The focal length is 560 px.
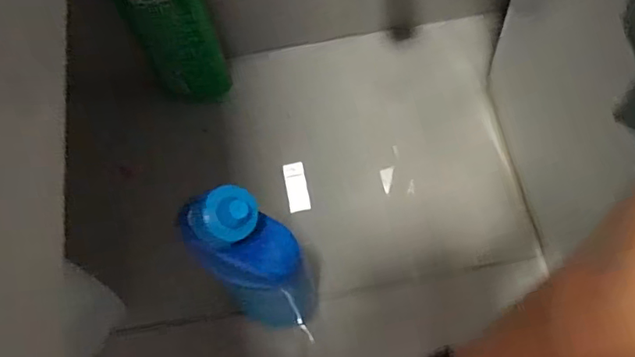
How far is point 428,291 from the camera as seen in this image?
1.860ft

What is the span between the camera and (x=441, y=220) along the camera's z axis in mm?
574

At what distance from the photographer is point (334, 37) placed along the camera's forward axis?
596mm

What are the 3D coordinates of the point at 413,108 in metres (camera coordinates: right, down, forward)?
(0.100, -0.073, 0.584)

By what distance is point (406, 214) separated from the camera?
22.71 inches

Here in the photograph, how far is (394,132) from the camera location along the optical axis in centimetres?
58.6

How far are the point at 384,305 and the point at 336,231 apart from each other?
8.9cm

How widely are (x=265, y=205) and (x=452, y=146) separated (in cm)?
20.3

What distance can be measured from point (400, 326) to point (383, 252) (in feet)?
0.25

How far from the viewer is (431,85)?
581 mm

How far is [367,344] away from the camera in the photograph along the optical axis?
55.5cm

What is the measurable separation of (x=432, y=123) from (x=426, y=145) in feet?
0.08

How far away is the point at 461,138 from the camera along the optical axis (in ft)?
1.88

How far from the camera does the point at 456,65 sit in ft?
1.89

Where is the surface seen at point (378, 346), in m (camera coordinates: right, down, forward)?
(0.061, 0.167, 0.555)

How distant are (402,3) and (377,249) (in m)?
0.26

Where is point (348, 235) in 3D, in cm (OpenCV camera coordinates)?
(3.2, 5.9, 57.6)

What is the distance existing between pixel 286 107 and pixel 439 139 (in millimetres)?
165
